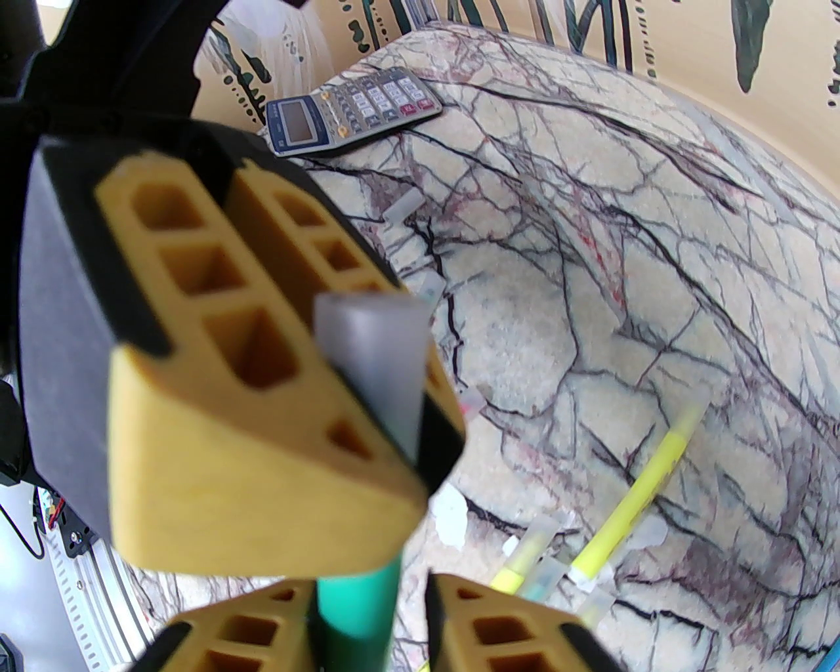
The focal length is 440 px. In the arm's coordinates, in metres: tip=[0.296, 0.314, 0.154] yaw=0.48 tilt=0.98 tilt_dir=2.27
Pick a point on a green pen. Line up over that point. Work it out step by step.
Green pen: at (357, 611)
Going straight down, the gripper lands at: (388, 558)
Error right in the picture ≈ 0.002 m
Error up in the picture ≈ -0.009 m
Picture right, in the arm's axes = (cos(yaw), sin(yaw)) = (cos(0.48), sin(0.48)) = (0.887, 0.462)
Picture up, in the arm's axes = (-sin(yaw), cos(yaw)) = (-0.462, 0.887)
Move = error right * picture right + error up * picture up = 0.002 * (0.887, 0.462) + (-0.009) * (-0.462, 0.887) = (0.006, -0.007) m
Goal = tip + move = (0.296, 0.314) + (0.006, -0.007) = (0.302, 0.307) m
Length of the move = sqrt(0.006^2 + (-0.007)^2) = 0.009 m
Already lined up (within 0.02 m)? 0.009 < 0.02, so yes
